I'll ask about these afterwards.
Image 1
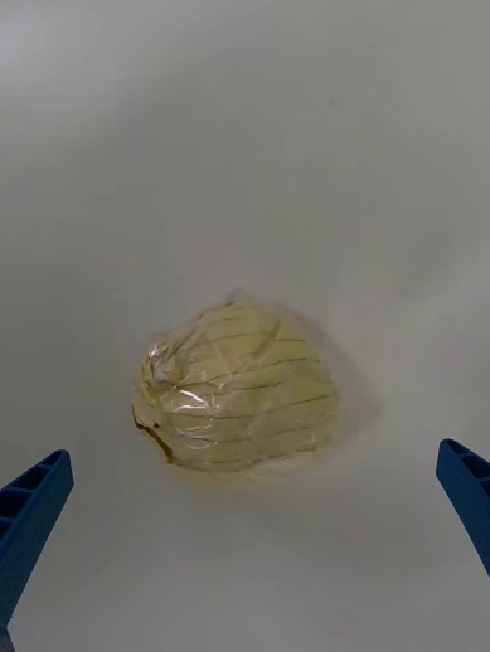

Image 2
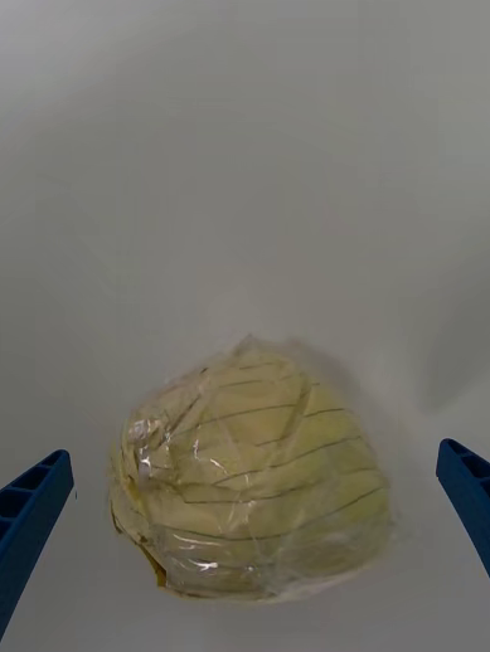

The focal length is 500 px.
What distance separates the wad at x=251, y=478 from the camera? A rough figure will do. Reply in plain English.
Somewhere near 10 cm.
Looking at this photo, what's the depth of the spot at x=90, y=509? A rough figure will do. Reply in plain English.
Around 17 cm.
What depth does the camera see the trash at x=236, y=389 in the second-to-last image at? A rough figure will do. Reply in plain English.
It's about 14 cm away.
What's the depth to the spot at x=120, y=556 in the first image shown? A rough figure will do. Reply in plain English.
Depth: 21 cm.
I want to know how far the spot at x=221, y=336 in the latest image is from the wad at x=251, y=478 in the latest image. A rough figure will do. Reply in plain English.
~7 cm
